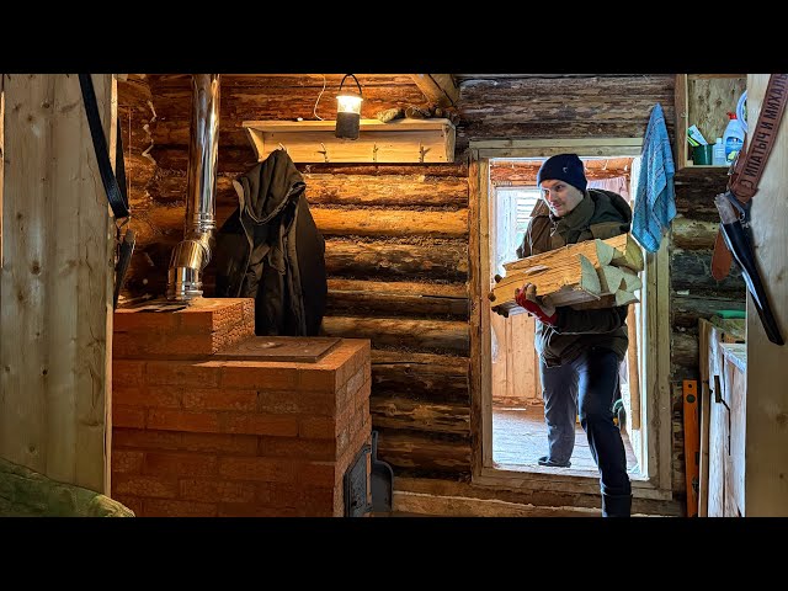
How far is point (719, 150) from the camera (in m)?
3.875
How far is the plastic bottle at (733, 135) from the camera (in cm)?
383.4
